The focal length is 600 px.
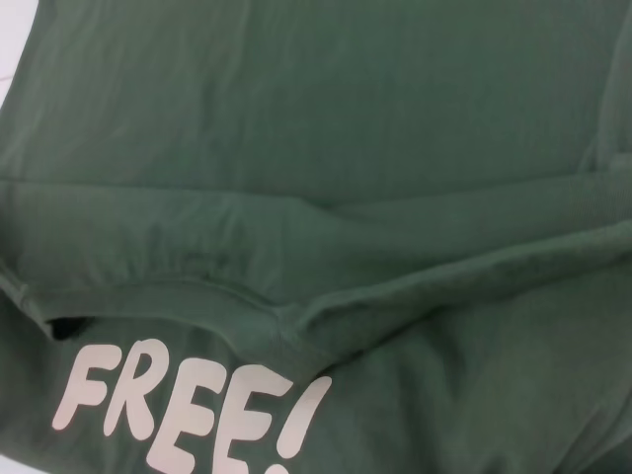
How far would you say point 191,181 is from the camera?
0.35 metres

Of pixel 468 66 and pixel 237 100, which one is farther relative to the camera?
pixel 237 100

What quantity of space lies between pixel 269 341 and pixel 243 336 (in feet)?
0.07

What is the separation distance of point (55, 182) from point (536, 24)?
0.32 metres

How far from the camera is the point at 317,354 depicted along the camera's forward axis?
0.25 meters

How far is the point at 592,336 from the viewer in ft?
0.68

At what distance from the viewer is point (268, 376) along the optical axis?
0.26 m

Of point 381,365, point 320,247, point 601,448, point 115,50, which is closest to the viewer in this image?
point 601,448

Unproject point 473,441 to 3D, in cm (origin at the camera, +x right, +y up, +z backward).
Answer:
(5.3, -7.1, -21.0)

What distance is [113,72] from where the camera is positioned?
439 millimetres

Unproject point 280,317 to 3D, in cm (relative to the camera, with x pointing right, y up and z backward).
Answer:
(-1.8, -3.5, -26.3)

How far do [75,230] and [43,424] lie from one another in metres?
0.12

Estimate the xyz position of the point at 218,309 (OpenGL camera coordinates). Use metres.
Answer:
(-0.051, -0.035, -0.295)

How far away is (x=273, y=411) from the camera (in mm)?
253

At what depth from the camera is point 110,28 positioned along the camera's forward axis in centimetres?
46.6

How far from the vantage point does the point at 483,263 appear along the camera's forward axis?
0.740 ft

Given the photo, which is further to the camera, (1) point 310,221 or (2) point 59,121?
(2) point 59,121

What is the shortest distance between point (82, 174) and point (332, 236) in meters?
0.21

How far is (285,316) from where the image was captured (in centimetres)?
26.1

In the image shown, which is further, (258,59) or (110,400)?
(258,59)

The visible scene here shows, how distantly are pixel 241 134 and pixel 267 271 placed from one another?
0.09 metres

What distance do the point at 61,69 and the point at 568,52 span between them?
384mm

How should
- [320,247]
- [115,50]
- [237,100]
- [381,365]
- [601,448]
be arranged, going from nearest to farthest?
[601,448]
[381,365]
[320,247]
[237,100]
[115,50]
